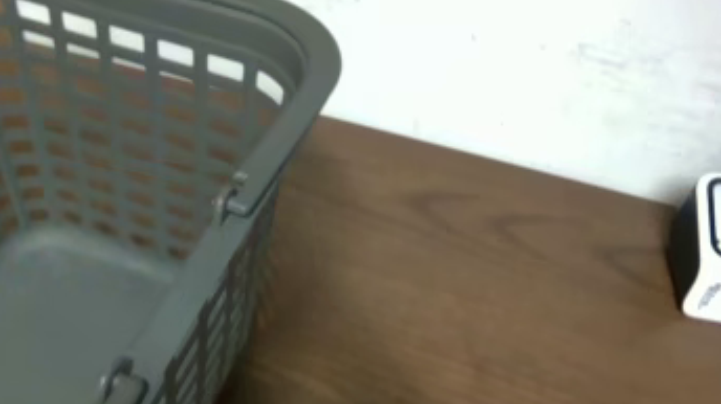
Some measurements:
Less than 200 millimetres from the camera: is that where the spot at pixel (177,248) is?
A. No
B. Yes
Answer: A. No
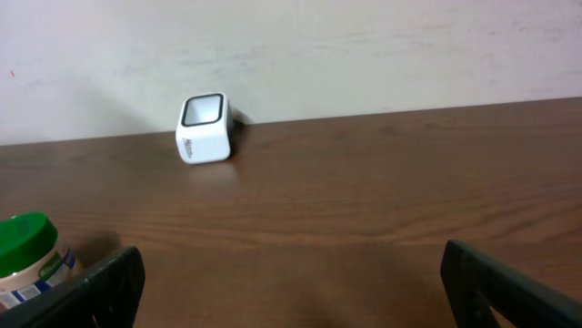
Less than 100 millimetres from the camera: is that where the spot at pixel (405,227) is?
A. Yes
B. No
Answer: B. No
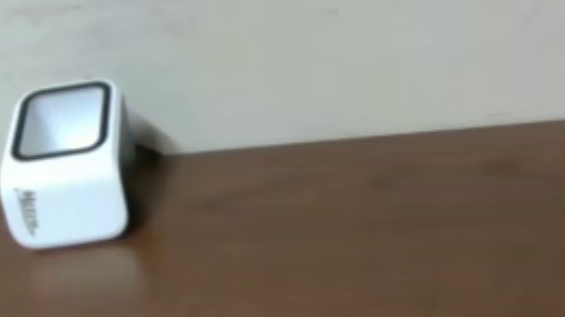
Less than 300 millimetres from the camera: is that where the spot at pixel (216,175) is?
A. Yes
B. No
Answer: B. No
